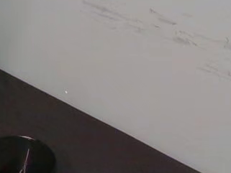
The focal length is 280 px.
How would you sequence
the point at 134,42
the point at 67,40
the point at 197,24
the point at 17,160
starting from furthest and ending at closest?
the point at 67,40
the point at 134,42
the point at 197,24
the point at 17,160

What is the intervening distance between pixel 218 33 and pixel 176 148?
0.574 ft

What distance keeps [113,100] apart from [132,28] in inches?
4.38

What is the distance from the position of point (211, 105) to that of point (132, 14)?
162 millimetres

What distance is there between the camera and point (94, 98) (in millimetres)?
446

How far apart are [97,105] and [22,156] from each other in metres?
0.178

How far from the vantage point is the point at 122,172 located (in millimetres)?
361

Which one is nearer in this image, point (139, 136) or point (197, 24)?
point (197, 24)

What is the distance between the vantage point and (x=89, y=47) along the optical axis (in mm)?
426

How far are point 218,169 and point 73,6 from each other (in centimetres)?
31.2

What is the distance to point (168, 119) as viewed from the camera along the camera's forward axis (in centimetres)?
40.2

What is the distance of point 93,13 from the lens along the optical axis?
1.337ft

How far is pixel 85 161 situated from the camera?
36.0 cm

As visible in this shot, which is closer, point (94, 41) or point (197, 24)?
point (197, 24)

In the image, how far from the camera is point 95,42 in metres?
0.419

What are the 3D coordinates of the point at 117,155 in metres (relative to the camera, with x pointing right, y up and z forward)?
(0.003, -0.095, 0.388)

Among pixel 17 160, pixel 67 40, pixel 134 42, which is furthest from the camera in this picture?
pixel 67 40

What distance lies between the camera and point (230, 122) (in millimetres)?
363

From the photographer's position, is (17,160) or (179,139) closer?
(17,160)

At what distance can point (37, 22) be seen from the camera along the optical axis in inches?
17.83

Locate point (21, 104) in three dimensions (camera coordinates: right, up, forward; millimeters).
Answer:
(-138, -27, 436)

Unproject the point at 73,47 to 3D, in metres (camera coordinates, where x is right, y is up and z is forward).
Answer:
(-0.060, 0.058, 0.437)

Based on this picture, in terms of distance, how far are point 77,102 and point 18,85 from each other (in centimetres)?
10.3
